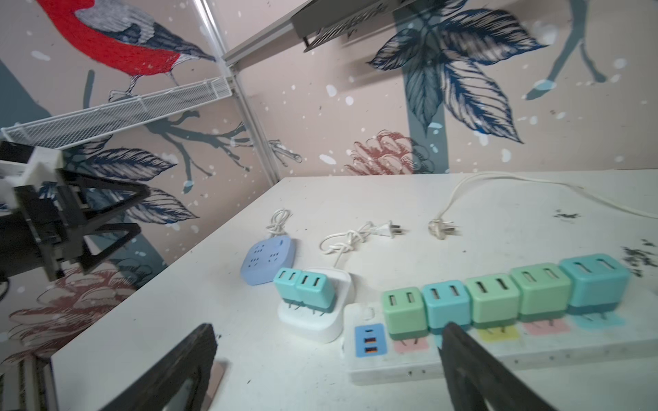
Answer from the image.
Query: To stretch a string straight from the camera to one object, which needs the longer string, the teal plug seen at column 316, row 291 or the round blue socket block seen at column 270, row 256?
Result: The round blue socket block.
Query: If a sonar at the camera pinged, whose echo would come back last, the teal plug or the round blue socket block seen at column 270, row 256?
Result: The round blue socket block.
